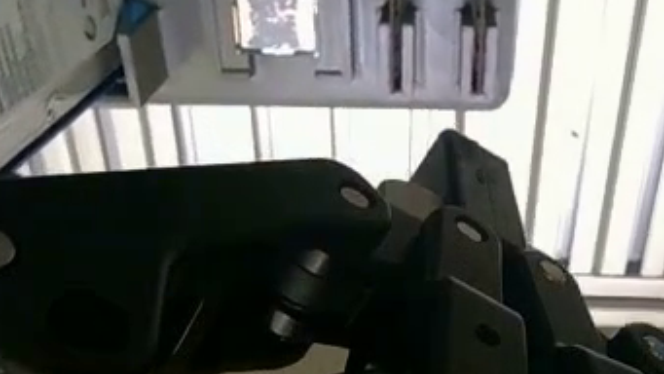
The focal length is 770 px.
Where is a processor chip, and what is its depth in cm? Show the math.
Pixel: (275, 6)
Edges: (236, 14), (314, 14)
Size in pixels = 314 − 236 = 78 px
Real size ≈ 3.4 cm
Depth = focal length × real size / size in pixels = 770 × 3.4 / 78 = 33.6 cm
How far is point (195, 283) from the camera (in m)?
0.091
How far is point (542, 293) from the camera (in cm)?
11.6
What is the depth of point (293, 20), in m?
0.335
